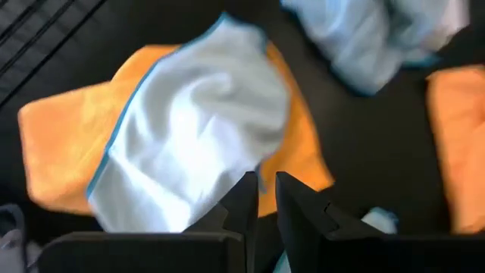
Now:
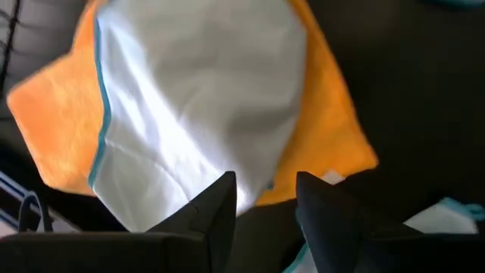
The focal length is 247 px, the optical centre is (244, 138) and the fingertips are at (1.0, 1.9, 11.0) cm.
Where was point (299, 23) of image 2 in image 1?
[285, 89]
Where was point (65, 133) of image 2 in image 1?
[79, 145]
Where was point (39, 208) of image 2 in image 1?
[17, 224]
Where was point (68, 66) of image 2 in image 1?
[115, 88]
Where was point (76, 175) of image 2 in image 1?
[80, 183]
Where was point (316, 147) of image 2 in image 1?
[294, 169]
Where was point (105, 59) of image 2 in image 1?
[143, 90]
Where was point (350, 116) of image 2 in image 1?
[316, 149]
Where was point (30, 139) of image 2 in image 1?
[33, 148]
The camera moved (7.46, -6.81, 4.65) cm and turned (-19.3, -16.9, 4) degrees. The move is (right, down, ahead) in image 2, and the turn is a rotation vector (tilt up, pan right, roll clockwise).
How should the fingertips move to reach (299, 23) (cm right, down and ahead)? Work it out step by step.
In image 1: (285, 89)
Lens distortion: small
Without the rotation = (285, 89) rotated by (19.3, 16.9, -4) degrees = (372, -26)
Shift in x = 372 - 299 = 73 px
Pixels from centre = 372 - 244 = 128 px
Depth = (focal length * move right - pixels from centre * move ahead) / shift = (247 * 7.46 - 128 * 4.65) / 73 = (1842.62 - 595.2) / 73 = 1247.42 / 73 = 17.1 cm
Right of the camera = (x - centre x) * depth / focal length = (299 - 244) * 17.1 / 247 = 3.8 cm
Down from the camera = (y - centre y) * depth / focal length = (23 - 138) * 17.1 / 247 = -8.0 cm
From the fingertips = (right, down, depth) - fingertips = (3.8, -8.0, 17.1) - (1.0, 1.9, 11.0) = (2.8, -9.9, 6.1) cm
Is that point where the fingertips would close? no
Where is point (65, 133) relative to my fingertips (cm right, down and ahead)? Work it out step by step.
In image 1: (79, 145)
Lens distortion: small
Without the rotation = (79, 145) rotated by (19.3, 16.9, -4) degrees = (164, 72)
Shift in x = 164 - 65 = 99 px
Pixels from centre = 164 - 244 = -80 px
Depth = (focal length * move right - pixels from centre * move ahead) / shift = (247 * 7.46 - (-80) * 4.65) / 99 = (1842.62 - (-372)) / 99 = 2214.62 / 99 = 22.4 cm
Right of the camera ≈ -16.5 cm
Down from the camera ≈ -0.5 cm
From the fingertips = (right, down, depth) - fingertips = (-16.5, -0.5, 22.4) - (1.0, 1.9, 11.0) = (-17.5, -2.4, 11.4) cm
Is that point where the fingertips would close? no
